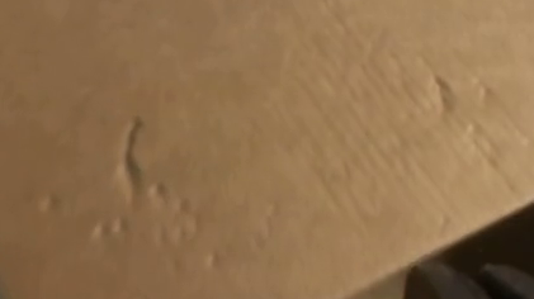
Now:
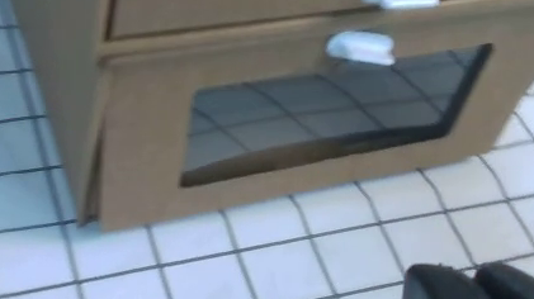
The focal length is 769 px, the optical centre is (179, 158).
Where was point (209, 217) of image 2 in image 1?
out of view
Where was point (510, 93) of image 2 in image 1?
out of view
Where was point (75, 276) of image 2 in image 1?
out of view
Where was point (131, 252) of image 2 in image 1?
out of view
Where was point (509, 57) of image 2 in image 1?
hidden
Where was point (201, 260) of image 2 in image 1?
out of view
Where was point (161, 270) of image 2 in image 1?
out of view
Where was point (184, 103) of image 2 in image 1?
out of view
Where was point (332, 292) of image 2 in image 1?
out of view
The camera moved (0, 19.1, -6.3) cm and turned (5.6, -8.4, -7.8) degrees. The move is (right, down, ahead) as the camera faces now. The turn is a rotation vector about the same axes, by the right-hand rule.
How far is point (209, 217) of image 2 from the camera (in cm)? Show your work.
Match in image 1: out of view, so can't triangulate
Estimated depth: about 46.5 cm
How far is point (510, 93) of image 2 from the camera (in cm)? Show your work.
Match in image 1: out of view, so can't triangulate
Estimated depth: about 46.9 cm
